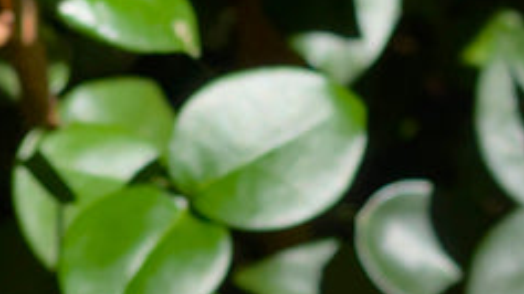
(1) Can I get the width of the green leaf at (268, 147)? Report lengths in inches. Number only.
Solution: 1.0
